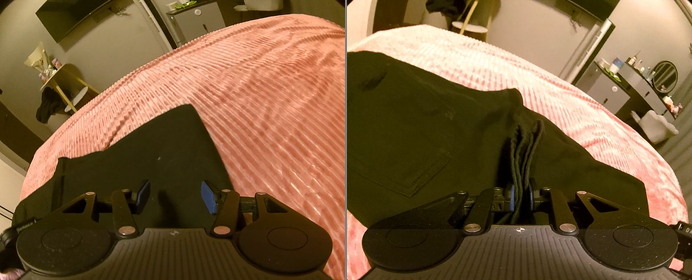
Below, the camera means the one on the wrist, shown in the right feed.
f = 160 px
Distance of the spot at 591,44 relative to the pink ribbed bedspread at 497,68?
138 cm
Distance of the spot at 593,66 relative to the spot at 551,123?
148 cm
Distance of the spot at 645,99 relative to the spot at 459,20?
208 cm
Distance of the spot at 458,43 relative to the spot at 499,38?
146 cm
